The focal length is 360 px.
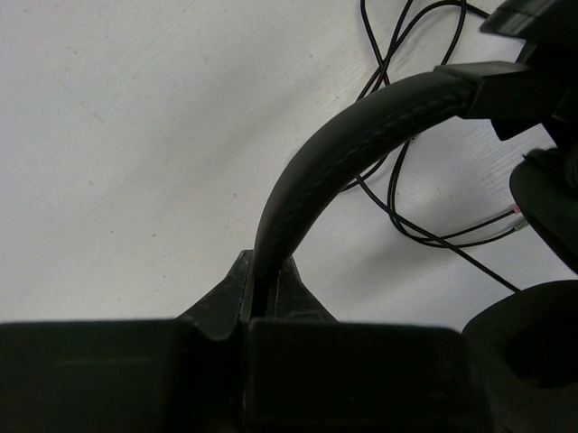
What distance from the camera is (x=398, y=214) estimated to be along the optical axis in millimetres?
295

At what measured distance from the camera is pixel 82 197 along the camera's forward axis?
1.163ft

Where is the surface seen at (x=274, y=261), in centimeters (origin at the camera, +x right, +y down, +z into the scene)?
(-0.2, 1.3, 10.9)

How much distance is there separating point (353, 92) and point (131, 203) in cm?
23.0

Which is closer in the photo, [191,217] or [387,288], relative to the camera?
[387,288]

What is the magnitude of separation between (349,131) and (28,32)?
37.2cm

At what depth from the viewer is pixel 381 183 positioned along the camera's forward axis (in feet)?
0.96

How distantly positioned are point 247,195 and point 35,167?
22.7 centimetres

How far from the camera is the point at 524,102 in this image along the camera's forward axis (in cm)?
9.4

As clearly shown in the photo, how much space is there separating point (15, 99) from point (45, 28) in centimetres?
7.6

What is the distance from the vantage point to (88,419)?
0.03 m

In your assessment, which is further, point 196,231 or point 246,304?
point 196,231

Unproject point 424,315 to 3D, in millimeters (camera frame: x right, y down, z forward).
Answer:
(126, 84, 310)

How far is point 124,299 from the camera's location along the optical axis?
14.72 inches

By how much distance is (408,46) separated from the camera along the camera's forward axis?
264mm

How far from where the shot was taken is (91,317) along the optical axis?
1.277 ft

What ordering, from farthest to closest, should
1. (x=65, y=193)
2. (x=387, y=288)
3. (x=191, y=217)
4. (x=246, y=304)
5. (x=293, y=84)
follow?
(x=65, y=193)
(x=191, y=217)
(x=387, y=288)
(x=293, y=84)
(x=246, y=304)
